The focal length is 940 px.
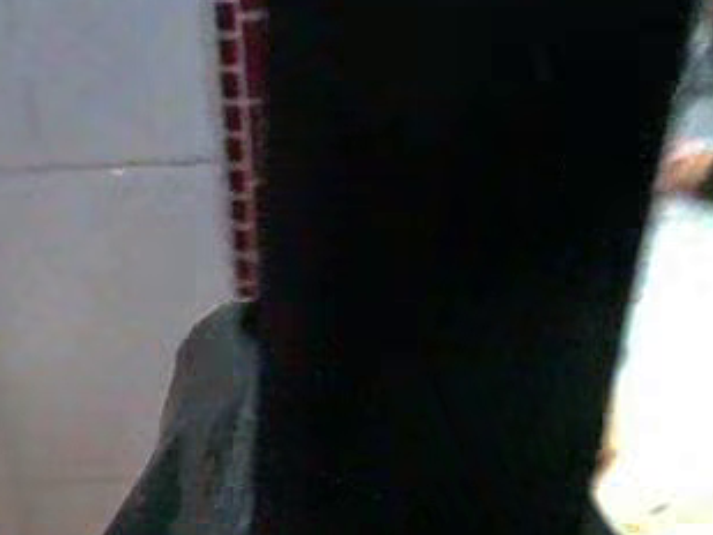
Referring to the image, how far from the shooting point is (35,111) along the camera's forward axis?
1.856ft

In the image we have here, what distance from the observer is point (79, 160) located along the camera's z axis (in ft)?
1.889

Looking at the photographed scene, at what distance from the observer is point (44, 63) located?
556mm

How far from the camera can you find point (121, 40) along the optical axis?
1.806ft

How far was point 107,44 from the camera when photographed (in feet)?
1.810

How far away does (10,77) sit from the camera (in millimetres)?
558
